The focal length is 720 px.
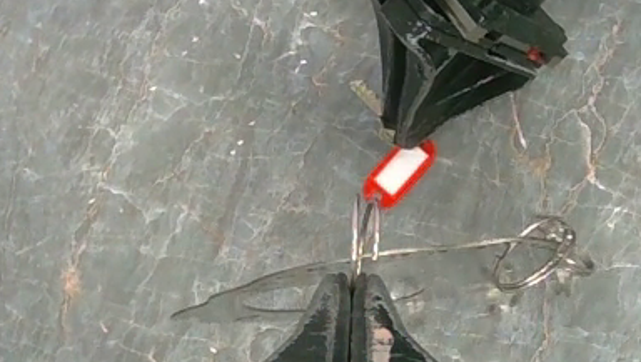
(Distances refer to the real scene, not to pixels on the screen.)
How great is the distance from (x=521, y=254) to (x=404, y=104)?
0.340 feet

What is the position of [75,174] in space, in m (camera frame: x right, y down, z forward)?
(-0.153, -0.004, 0.462)

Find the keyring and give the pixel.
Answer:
(538,256)

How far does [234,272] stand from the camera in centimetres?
41.6

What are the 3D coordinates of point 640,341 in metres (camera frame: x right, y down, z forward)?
(0.158, 0.079, 0.345)

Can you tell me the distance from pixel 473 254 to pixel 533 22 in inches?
5.42

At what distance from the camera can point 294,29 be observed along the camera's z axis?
0.44 metres

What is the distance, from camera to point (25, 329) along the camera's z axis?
446 millimetres

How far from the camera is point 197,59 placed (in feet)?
1.50

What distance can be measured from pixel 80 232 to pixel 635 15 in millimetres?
346

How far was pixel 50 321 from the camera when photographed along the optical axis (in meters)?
0.44

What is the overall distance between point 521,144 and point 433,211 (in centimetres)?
6.0

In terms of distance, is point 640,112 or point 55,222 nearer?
point 640,112

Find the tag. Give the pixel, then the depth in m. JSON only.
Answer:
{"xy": [398, 170], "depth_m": 0.387}

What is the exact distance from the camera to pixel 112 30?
1.573ft

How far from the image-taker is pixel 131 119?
1.508ft

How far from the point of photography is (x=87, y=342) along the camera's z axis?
432mm

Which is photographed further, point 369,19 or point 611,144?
point 369,19

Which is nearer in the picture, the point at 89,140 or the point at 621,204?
the point at 621,204
